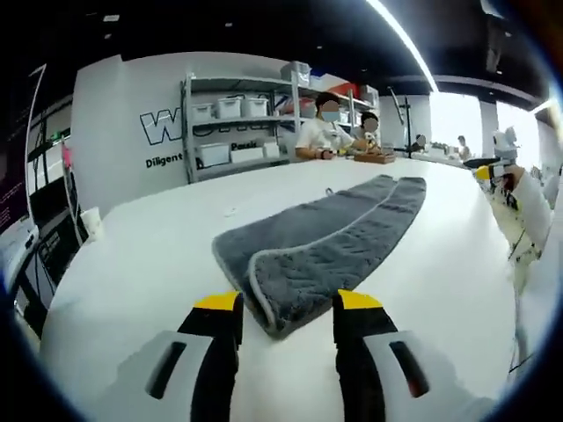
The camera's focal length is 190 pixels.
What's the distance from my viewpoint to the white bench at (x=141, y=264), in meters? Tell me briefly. Close to 0.243 meters.
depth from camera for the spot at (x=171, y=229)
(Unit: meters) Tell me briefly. 0.373 meters, roughly.
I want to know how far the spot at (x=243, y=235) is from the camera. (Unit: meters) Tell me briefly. Estimated at 0.319 meters.
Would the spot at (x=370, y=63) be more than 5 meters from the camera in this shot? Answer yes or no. no
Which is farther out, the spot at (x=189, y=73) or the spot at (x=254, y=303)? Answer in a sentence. The spot at (x=189, y=73) is deeper.
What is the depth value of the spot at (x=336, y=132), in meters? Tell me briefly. About 1.569 meters.
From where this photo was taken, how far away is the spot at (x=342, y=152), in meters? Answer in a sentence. The spot at (x=342, y=152) sits about 1.627 meters away.
